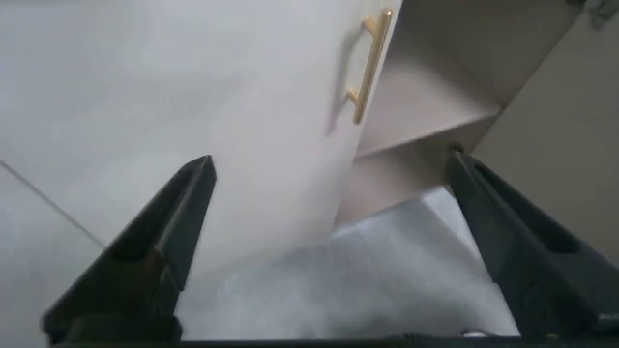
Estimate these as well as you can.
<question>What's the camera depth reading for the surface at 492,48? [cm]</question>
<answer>About 58.8 centimetres</answer>
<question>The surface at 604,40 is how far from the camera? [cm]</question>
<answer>About 43.4 centimetres</answer>
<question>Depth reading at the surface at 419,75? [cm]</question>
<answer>About 65.4 centimetres</answer>
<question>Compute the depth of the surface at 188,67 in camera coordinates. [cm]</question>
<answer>About 26.3 centimetres</answer>
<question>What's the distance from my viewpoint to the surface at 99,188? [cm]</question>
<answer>About 33.5 centimetres</answer>
